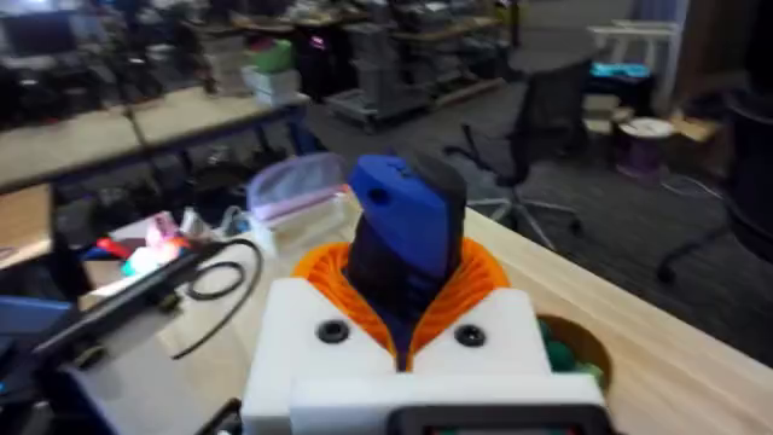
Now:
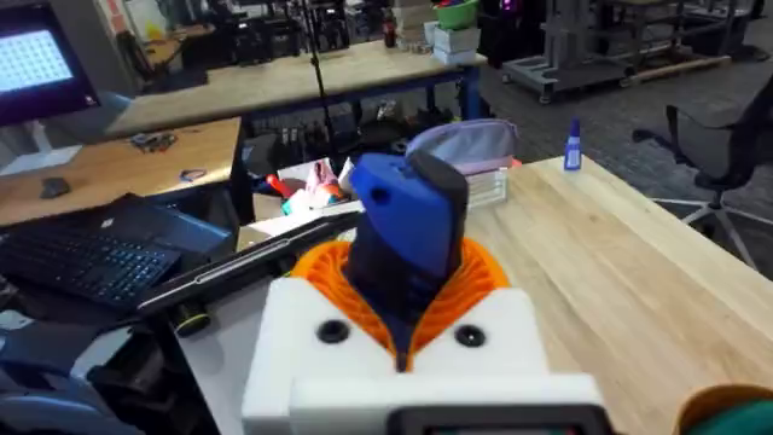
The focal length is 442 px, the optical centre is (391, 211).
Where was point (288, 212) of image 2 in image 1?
[130, 273]
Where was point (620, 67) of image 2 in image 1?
[425, 94]
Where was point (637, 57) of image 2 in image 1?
[436, 84]
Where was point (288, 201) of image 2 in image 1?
[127, 262]
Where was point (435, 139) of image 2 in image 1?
[273, 177]
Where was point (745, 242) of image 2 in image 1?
[541, 225]
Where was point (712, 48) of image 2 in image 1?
[490, 73]
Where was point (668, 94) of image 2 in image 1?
[466, 114]
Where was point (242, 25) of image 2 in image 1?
[25, 82]
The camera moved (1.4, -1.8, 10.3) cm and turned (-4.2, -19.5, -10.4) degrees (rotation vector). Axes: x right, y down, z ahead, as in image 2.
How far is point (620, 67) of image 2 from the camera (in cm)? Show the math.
In image 1: (425, 94)
Lens distortion: small
Without the rotation = (425, 94) rotated by (4.2, 19.5, 10.4) degrees = (616, 69)
Disparity in x = 616 - 620 = -4 px, too small to triangulate
Depth ~ 391.9 cm
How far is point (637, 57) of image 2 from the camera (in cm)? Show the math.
In image 1: (436, 84)
Lens distortion: small
Without the rotation = (436, 84) rotated by (4.2, 19.5, 10.4) degrees = (633, 58)
Disparity in x = 633 - 637 = -4 px, too small to triangulate
Depth ~ 394.9 cm
